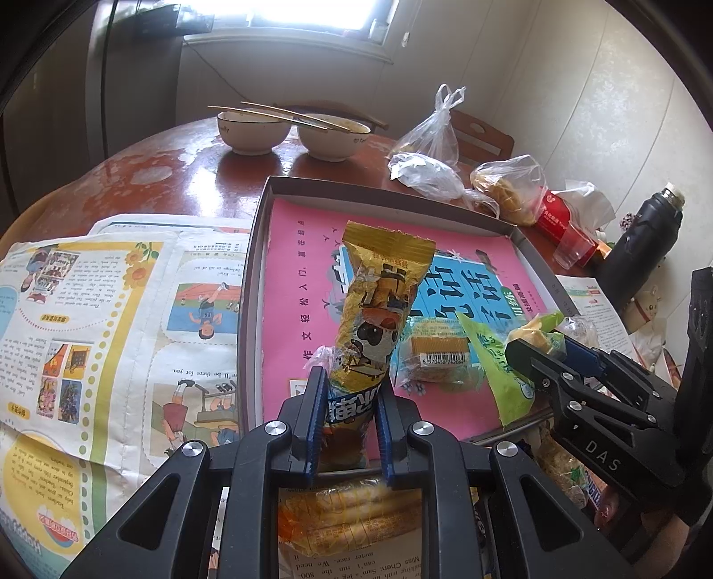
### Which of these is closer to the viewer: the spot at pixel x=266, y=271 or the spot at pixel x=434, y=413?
The spot at pixel x=434, y=413.

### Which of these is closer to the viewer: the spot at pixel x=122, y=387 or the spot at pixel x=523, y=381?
The spot at pixel x=122, y=387.

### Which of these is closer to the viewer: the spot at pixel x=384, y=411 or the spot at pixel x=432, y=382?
The spot at pixel x=384, y=411.

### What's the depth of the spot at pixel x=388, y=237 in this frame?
101 millimetres.

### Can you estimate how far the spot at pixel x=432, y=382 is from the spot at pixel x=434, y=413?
20 millimetres.

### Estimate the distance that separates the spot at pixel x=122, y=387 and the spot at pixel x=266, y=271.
120 millimetres.

